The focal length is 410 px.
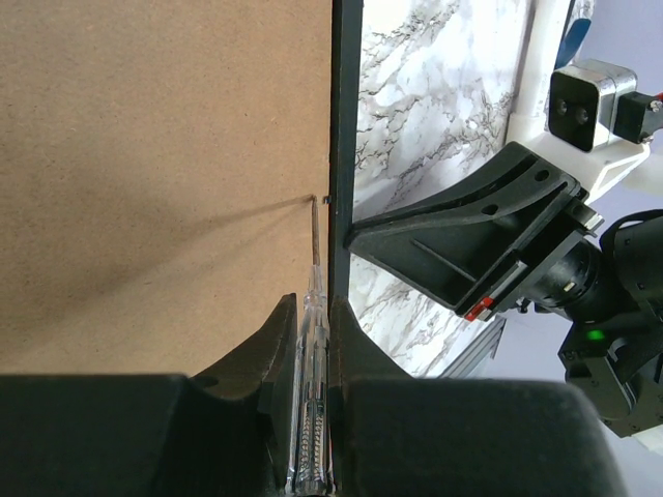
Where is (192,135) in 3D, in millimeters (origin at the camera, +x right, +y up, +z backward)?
(-53, 44, -150)

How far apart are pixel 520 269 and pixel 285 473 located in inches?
7.98

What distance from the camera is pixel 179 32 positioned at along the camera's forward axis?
5.26 inches

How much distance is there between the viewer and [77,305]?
0.456 feet

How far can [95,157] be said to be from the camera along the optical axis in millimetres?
128

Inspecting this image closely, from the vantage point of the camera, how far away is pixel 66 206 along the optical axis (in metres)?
0.126

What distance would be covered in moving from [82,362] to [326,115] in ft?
0.488

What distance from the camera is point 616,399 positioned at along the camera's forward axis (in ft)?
0.913

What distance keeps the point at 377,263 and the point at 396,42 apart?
12.6cm

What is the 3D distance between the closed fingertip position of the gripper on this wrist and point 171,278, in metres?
0.062

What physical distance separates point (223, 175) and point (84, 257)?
0.195 feet

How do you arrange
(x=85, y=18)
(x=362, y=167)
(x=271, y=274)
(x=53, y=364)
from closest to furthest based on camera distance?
(x=85, y=18)
(x=53, y=364)
(x=271, y=274)
(x=362, y=167)

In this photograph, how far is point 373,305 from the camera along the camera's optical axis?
32.4 centimetres

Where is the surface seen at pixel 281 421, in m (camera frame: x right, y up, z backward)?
(-0.009, -0.029, -0.068)

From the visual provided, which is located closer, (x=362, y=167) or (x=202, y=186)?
(x=202, y=186)

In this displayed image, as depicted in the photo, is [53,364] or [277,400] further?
[53,364]

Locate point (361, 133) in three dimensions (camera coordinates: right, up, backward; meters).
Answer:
(0.015, 0.069, -0.232)

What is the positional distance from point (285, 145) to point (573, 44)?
438mm

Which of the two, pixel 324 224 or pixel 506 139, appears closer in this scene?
pixel 324 224

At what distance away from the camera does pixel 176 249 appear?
0.161m

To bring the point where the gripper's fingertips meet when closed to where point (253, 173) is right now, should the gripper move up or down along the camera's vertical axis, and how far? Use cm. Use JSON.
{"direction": "up", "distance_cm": 5.4}

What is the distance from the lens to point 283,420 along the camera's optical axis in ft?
0.236

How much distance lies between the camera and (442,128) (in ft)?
1.015

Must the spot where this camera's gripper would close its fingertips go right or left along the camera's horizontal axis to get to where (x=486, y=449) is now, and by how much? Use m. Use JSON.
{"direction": "right", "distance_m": 0.018}

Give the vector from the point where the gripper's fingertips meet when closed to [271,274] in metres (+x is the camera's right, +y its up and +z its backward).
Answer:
(-0.026, 0.008, -0.059)

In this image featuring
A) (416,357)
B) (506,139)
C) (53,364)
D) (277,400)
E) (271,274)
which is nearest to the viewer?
(277,400)

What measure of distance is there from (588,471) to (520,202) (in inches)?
8.30
